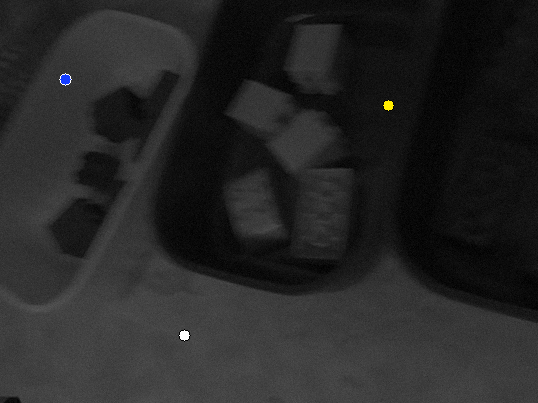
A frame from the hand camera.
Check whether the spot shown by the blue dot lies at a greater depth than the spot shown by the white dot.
yep
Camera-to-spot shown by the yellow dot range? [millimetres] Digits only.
397
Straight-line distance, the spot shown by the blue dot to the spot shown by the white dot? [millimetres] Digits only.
258
